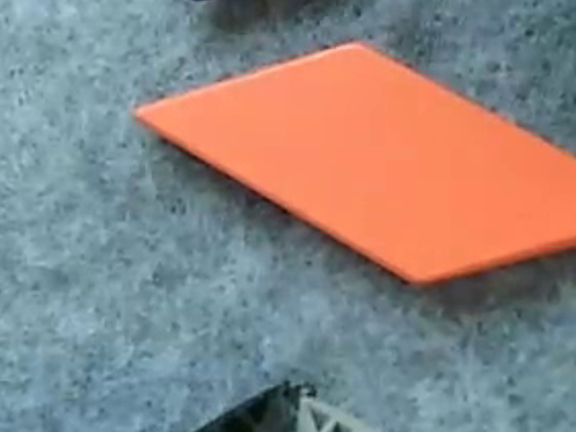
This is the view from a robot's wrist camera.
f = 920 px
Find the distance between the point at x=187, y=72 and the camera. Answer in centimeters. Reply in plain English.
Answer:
In camera coordinates, the point at x=187, y=72 has a depth of 14.1 cm.
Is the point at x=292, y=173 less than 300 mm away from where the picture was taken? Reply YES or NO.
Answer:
YES
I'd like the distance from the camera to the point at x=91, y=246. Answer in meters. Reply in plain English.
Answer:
The point at x=91, y=246 is at a depth of 0.141 m.
